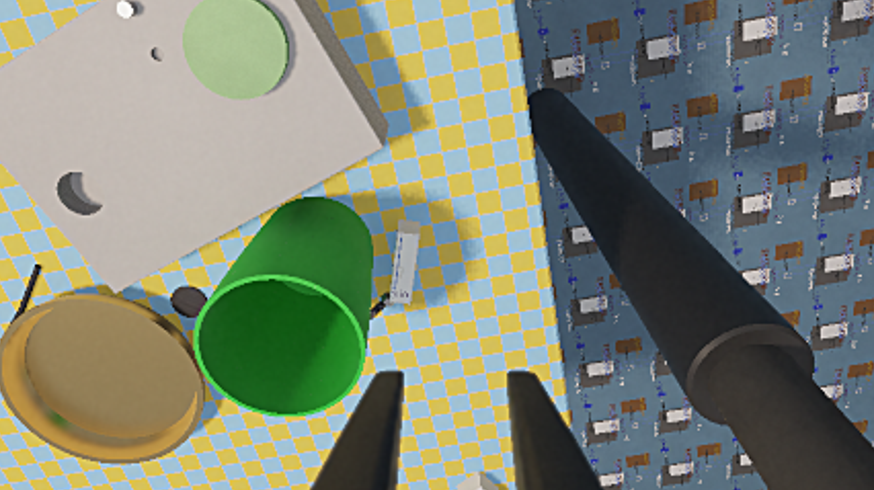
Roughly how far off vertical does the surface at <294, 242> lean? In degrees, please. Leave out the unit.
2
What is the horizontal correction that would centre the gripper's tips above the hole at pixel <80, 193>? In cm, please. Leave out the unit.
20.7
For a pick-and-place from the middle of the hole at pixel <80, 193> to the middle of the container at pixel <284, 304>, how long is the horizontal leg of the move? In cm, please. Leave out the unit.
13.3
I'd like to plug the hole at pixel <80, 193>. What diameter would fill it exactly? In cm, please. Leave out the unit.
2.6
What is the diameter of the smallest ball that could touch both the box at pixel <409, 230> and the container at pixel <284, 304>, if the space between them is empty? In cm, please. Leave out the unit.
1.3
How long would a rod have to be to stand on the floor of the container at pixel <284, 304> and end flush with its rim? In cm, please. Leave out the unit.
11.4
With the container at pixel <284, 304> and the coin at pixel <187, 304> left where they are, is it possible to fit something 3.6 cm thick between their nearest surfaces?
yes
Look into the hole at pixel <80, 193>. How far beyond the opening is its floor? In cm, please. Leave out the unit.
1.4
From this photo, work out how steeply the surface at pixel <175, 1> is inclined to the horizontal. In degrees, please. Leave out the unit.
0
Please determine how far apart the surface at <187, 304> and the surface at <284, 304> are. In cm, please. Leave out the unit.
7.7
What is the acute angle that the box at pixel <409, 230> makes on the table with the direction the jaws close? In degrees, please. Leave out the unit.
81
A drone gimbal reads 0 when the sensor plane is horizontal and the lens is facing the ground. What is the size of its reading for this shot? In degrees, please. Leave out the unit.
26
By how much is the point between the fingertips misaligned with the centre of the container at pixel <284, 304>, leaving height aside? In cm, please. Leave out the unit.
14.2
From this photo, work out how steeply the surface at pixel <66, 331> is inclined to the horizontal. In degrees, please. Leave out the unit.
0
